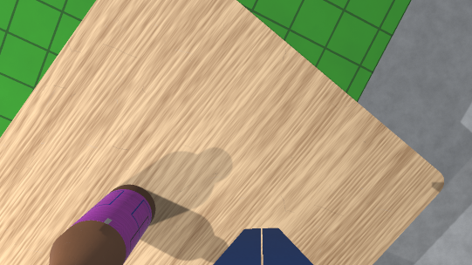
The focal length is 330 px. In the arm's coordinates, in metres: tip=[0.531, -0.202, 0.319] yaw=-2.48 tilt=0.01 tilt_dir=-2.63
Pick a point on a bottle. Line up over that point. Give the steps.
Bottle: pixel (94, 248)
Spot straight below the gripper: (257, 126)
Offset right in the image ~ -0.136 m
Offset up in the image ~ -0.079 m
Image right, in the arm's axes = (cos(yaw), sin(yaw)) = (cos(-2.48), sin(-2.48)) = (-0.789, -0.614)
Image up, in the arm's axes = (-sin(yaw), cos(yaw)) = (0.614, -0.789)
Move = offset right * image right + offset up * image up = -0.136 * (-0.789, -0.614) + (-0.079) * (0.614, -0.789) = (0.059, 0.146) m
Target = tip + move = (0.531, -0.202) + (0.059, 0.146) = (0.590, -0.056) m
Distance to move = sqrt(0.059**2 + 0.146**2) = 0.157 m
Already lined up (within 0.02 m)? 0.157 >= 0.02, so no
